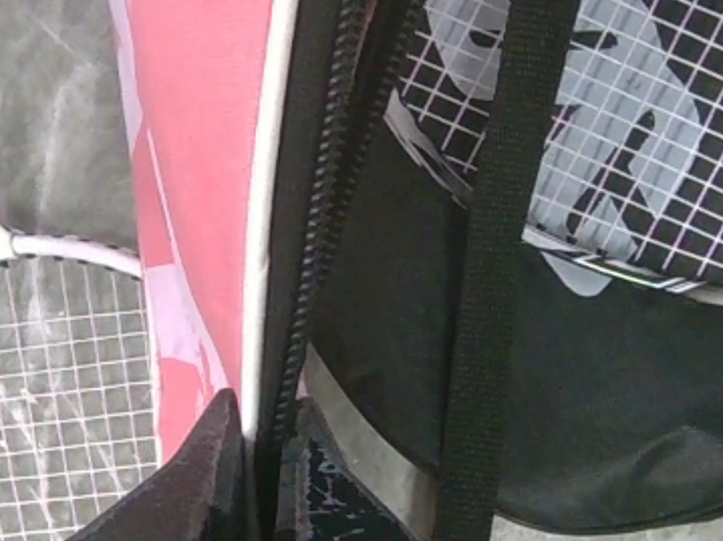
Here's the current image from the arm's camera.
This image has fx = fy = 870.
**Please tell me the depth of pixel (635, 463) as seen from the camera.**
about 0.274m

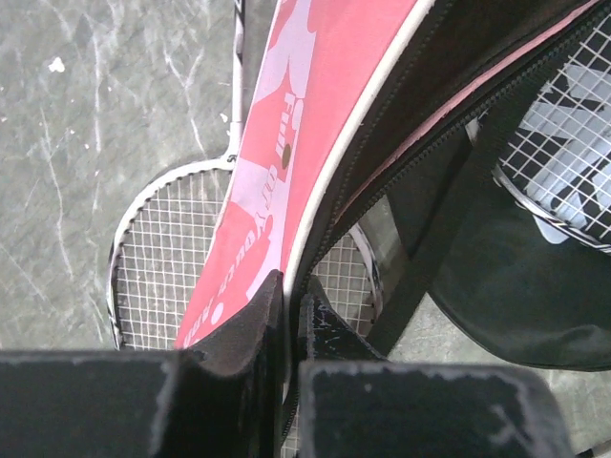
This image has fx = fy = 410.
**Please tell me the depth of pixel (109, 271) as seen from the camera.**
about 0.313m

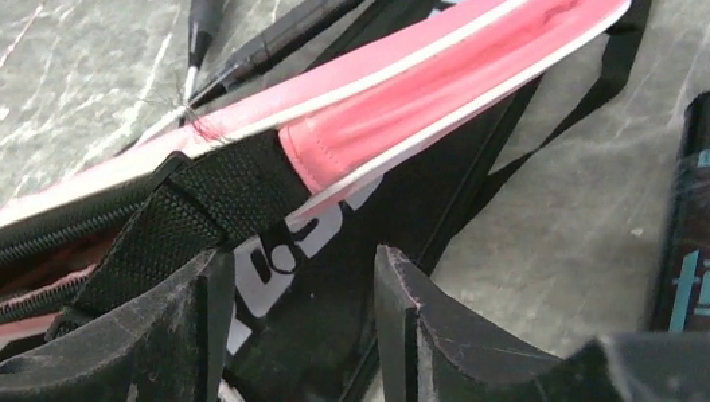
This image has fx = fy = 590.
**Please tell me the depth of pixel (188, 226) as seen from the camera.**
about 0.181m

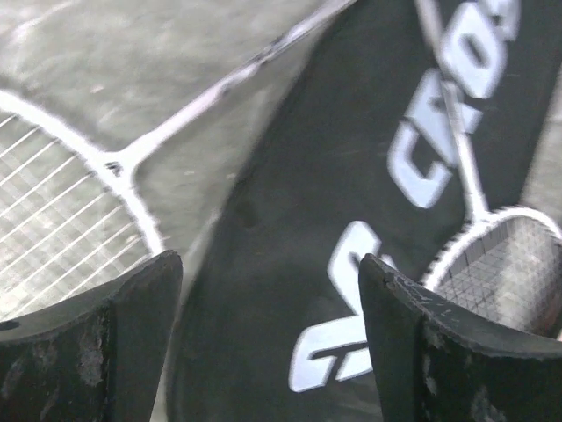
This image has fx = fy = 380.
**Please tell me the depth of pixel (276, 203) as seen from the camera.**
about 0.225m

